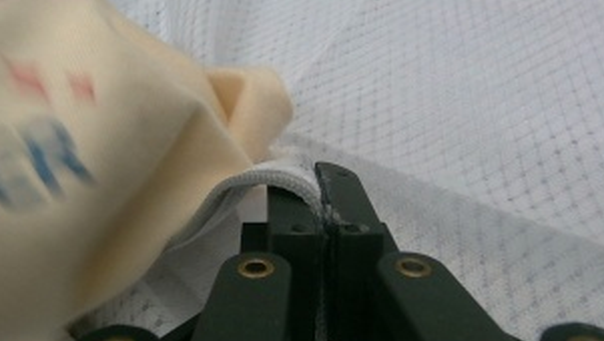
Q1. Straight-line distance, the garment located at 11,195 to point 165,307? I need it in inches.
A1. 2.4

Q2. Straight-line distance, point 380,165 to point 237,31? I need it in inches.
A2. 4.4

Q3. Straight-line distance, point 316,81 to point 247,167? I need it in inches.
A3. 3.6

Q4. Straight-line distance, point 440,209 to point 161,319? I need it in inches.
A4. 3.8

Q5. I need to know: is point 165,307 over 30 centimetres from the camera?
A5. No.

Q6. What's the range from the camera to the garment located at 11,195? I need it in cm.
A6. 9.6

